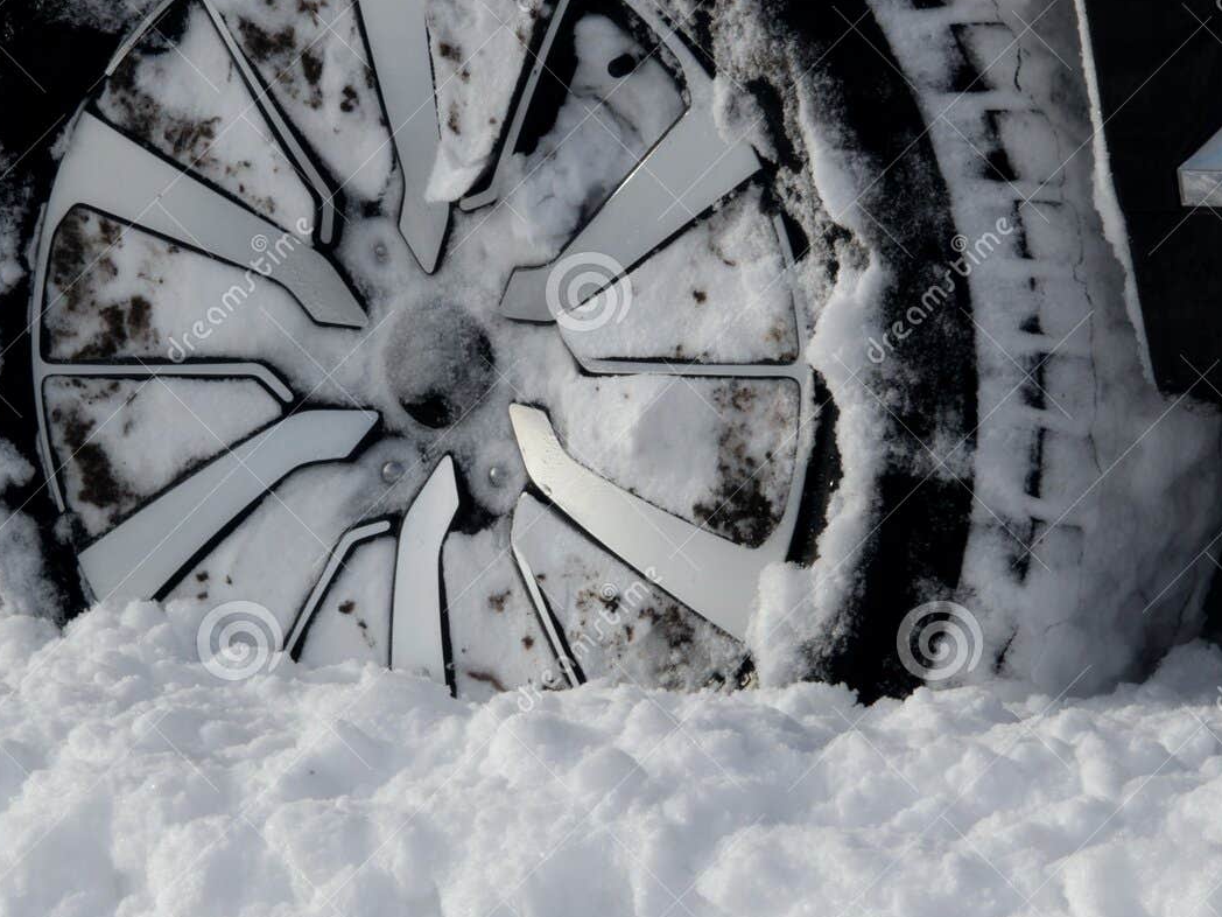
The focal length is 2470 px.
Camera-to-wheel center cap seen at (439, 362) range, in feet?
4.6
Find the distance between the wheel spoke seen at (190, 218) and the camera. In feet, please.
4.7
Work out how far the spot at pixel (64, 562) is from the camera's viewpoint. In feet, please.
4.9
Is the spot at pixel (568, 543) less than 3 ft away from where the picture was taken? (Y/N)
N.
